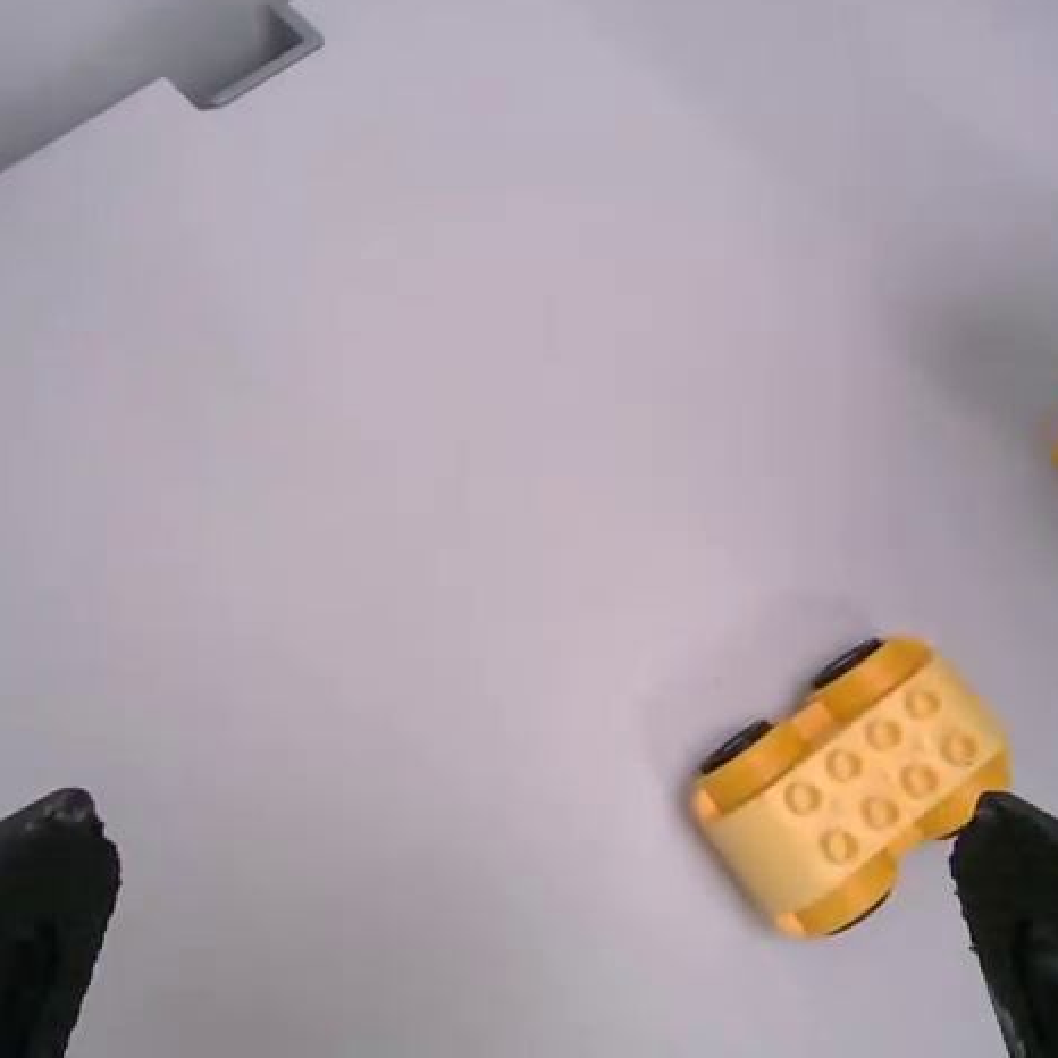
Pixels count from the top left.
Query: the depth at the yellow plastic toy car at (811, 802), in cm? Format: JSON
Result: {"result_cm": 25.2}
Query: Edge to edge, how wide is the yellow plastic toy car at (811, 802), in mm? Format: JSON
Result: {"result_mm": 51}
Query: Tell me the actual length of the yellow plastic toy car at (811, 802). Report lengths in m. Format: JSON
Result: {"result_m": 0.091}
